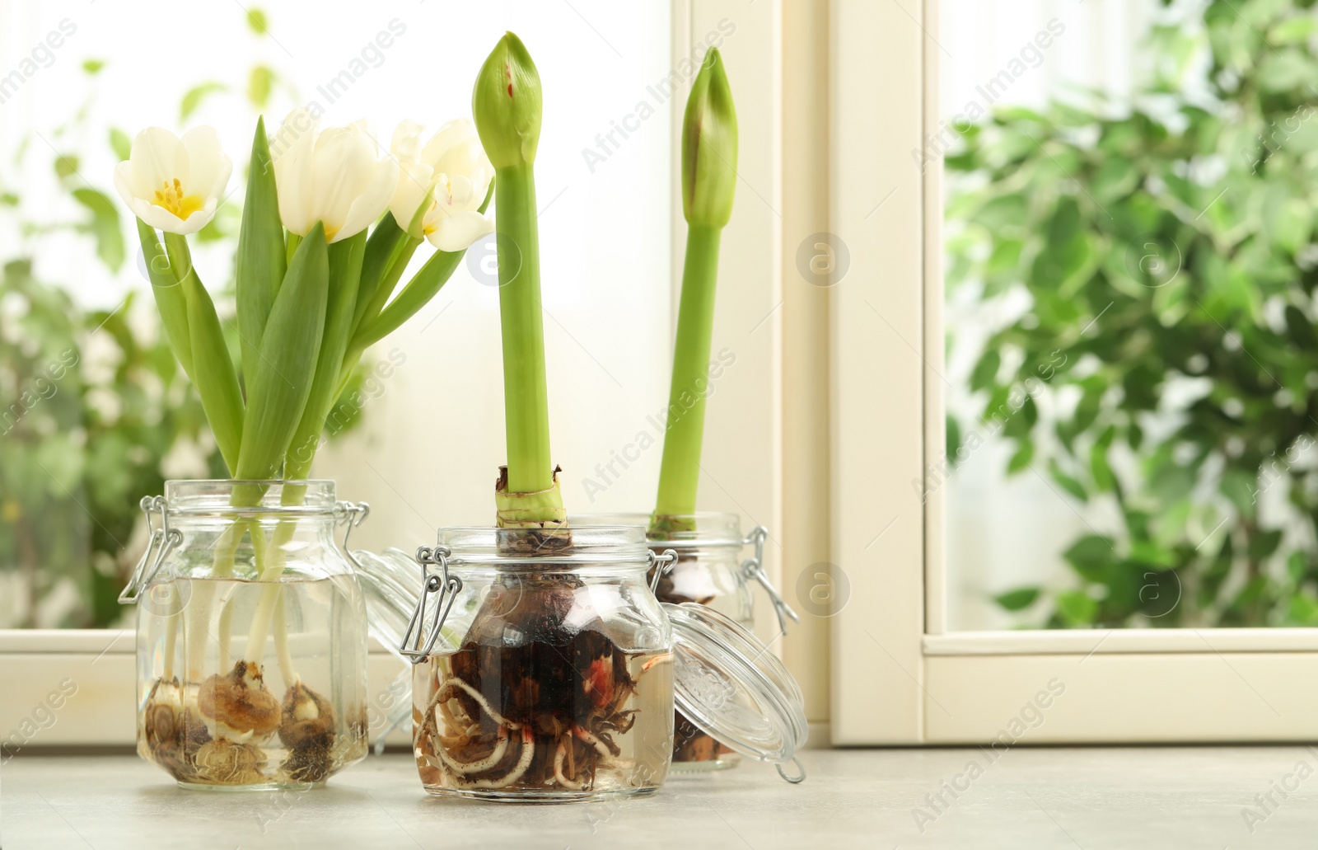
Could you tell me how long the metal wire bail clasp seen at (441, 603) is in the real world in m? Judging from the image, the metal wire bail clasp seen at (441, 603) is about 0.050 m long.
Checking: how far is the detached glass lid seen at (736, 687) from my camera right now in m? The estimated depth of the detached glass lid seen at (736, 687) from the camera is 0.761 m.
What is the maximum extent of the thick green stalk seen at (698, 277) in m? Along its longest axis, the thick green stalk seen at (698, 277) measures 0.218 m.
